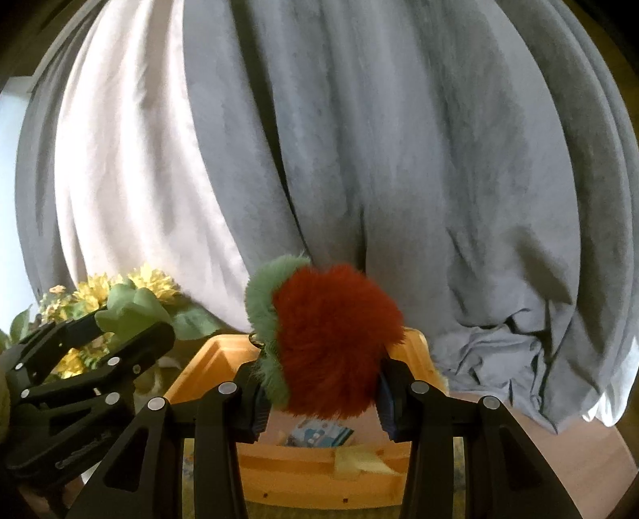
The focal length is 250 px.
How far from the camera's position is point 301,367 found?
86 mm

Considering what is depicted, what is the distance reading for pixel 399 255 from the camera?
28.9cm

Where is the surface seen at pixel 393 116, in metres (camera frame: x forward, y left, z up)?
(0.235, -0.081, 0.160)

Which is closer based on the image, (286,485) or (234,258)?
(286,485)

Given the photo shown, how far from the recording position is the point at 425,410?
0.061 metres

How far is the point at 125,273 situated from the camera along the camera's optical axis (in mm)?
364

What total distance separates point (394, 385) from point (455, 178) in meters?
0.316

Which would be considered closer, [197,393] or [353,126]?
[197,393]

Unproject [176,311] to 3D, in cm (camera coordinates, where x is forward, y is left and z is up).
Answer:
(35.1, 23.4, -8.1)

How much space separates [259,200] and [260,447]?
0.860 feet

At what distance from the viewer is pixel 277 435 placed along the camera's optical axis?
0.261 metres

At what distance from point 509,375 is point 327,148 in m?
0.432

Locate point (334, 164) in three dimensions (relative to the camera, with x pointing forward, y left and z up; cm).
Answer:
(29.0, -1.8, 11.8)

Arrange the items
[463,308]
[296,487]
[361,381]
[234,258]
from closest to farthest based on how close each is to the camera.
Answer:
[361,381], [296,487], [463,308], [234,258]

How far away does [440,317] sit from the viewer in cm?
33.6

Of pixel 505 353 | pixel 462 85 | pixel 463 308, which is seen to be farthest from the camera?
pixel 463 308

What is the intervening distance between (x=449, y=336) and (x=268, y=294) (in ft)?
1.222

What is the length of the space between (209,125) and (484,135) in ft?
1.197

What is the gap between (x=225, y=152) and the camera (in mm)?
291

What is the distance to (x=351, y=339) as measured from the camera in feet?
0.298

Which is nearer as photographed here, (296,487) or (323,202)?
(296,487)

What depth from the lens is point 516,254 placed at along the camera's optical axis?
0.816 ft

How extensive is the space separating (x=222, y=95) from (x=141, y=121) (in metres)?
0.175
